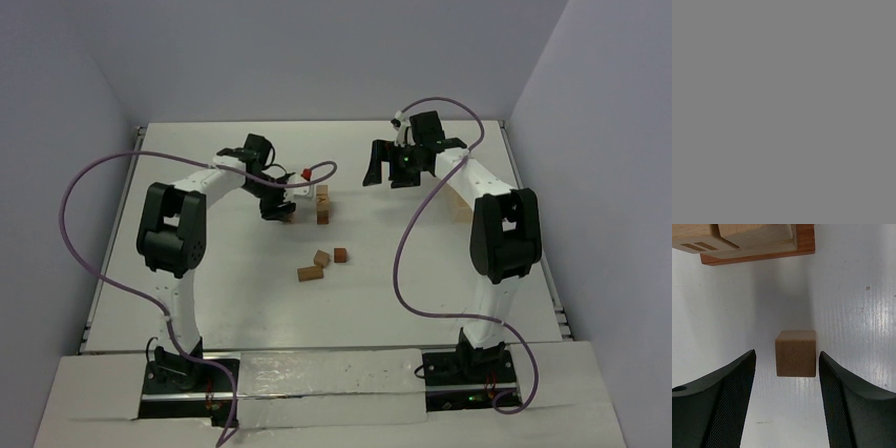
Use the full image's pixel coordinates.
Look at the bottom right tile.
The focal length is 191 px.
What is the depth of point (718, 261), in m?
0.145
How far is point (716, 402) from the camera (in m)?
0.079
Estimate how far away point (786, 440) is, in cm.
19.6
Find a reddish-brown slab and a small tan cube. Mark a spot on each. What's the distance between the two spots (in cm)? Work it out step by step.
Reddish-brown slab: at (805, 239), depth: about 13.4 cm
Small tan cube: at (795, 353), depth: about 13.6 cm
Gap across the image: about 8.1 cm
Depth gap = 13.6 - 13.4 = 0.2 cm
Total distance = sqrt(gap across the image^2 + depth gap^2) = sqrt(8.1^2 + 0.2^2) = 8.1 cm
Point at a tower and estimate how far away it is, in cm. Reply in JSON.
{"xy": [751, 234], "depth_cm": 8.6}
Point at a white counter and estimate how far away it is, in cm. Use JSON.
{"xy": [882, 336], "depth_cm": 15.9}
